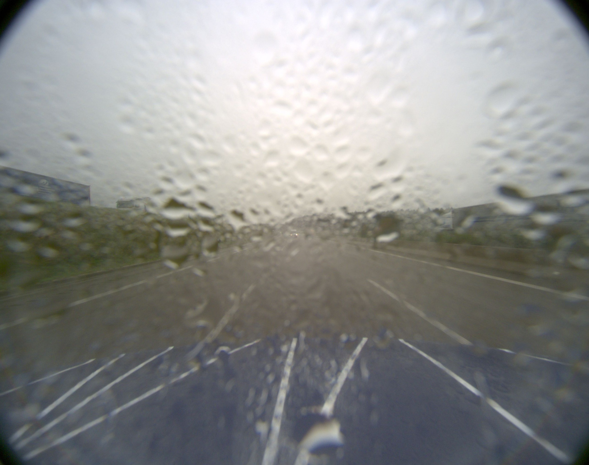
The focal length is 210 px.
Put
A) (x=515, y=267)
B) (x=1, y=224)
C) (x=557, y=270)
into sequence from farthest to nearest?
1. (x=1, y=224)
2. (x=515, y=267)
3. (x=557, y=270)

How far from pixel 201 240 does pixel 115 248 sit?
12.2 metres

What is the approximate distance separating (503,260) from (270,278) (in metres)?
8.19

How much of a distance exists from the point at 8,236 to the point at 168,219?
1758 cm

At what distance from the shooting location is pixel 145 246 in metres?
16.7

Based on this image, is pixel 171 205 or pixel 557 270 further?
pixel 171 205

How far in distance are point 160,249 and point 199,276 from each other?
12.3 m

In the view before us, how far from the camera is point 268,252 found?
59.2ft

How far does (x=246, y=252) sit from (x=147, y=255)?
289 inches

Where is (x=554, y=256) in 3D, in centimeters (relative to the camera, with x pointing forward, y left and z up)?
(579, -724, -60)

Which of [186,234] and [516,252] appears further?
[186,234]

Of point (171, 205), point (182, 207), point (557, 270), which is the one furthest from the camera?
point (182, 207)

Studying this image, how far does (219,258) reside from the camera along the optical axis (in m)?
14.5

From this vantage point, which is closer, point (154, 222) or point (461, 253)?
point (461, 253)

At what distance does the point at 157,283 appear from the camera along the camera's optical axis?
289 inches

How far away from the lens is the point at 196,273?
893cm

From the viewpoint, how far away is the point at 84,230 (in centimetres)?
1372

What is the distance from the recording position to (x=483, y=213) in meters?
20.3

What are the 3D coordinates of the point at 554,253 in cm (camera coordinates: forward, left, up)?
(627, -784, -55)

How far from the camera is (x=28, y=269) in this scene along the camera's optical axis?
8.80 metres

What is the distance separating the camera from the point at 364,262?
1054cm

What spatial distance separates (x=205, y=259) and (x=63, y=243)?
6.96m

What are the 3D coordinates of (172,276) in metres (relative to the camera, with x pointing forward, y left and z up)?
(8.44, 5.04, -1.71)
